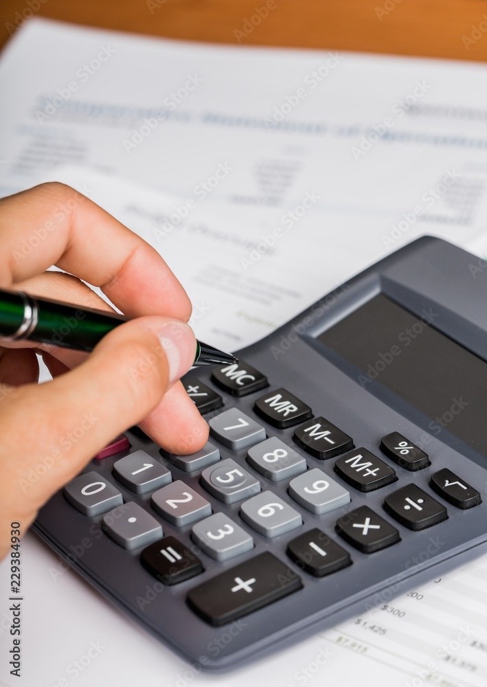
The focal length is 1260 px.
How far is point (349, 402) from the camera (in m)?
0.341
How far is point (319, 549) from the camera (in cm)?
29.4
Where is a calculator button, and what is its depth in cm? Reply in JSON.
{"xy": [244, 589], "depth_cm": 28.4}
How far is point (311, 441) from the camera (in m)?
0.326
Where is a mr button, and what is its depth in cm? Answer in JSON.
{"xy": [281, 409], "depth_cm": 33.8}
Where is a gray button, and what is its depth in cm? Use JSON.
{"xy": [221, 537], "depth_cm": 29.8}
